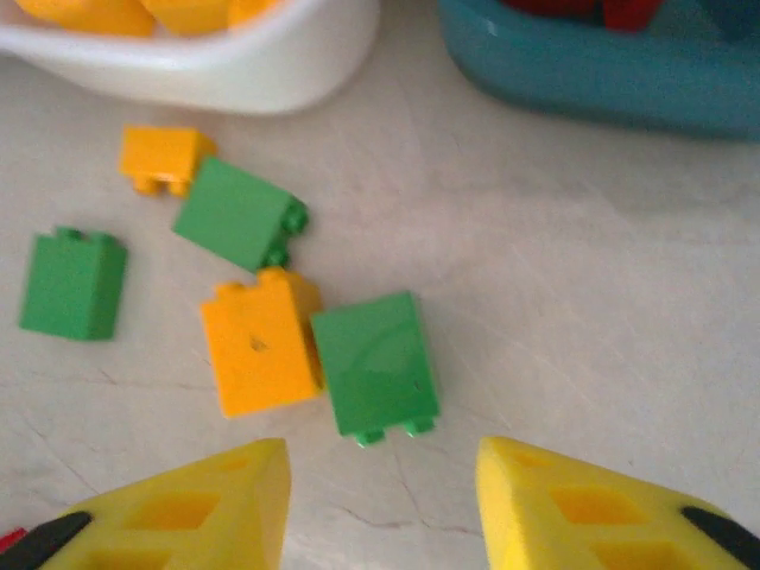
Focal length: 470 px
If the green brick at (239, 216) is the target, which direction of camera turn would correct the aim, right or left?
left
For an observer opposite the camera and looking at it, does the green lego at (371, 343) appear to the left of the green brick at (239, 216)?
yes
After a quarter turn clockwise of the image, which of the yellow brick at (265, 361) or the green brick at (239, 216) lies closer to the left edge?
the yellow brick
